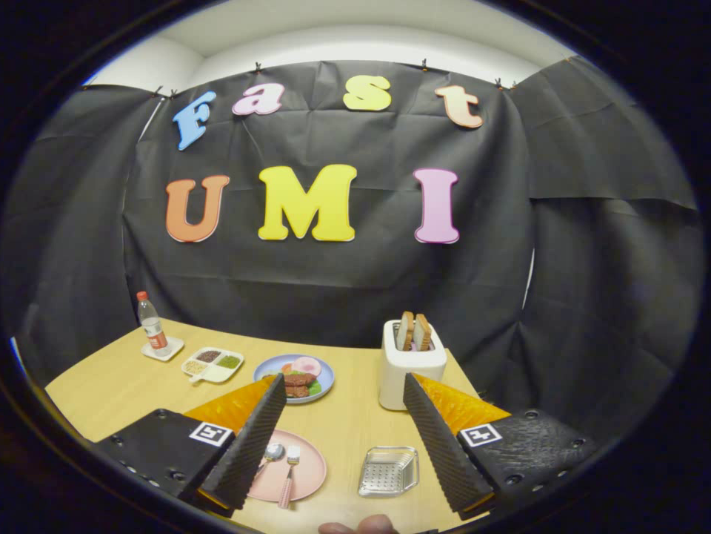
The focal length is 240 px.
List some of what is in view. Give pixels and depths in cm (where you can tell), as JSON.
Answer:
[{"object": "holder", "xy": [389, 470]}, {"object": "plate", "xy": [295, 470]}, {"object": "table", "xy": [347, 423], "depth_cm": 37.4}, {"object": "toaster", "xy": [413, 363], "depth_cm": 37.6}]

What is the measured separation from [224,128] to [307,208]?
585 millimetres

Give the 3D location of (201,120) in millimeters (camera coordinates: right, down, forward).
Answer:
(-692, -768, 691)

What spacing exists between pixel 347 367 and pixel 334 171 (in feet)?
2.320

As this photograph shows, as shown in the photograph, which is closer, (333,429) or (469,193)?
(333,429)

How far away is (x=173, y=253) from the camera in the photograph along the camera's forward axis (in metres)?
0.742

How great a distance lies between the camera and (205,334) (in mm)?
658

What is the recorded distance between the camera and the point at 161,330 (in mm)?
485

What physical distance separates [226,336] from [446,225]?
0.857m

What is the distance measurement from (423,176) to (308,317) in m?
0.691

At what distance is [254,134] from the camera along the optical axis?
73.0 centimetres

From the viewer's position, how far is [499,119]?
69.0cm

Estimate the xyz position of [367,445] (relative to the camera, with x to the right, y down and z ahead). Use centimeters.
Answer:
(2.3, 36.7, 31.0)

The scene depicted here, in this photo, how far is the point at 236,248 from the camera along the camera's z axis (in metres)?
0.771

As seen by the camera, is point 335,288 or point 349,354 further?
point 335,288

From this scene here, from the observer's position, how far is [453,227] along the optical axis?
0.768 m

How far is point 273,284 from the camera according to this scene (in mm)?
788

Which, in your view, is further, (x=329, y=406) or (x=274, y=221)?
(x=274, y=221)
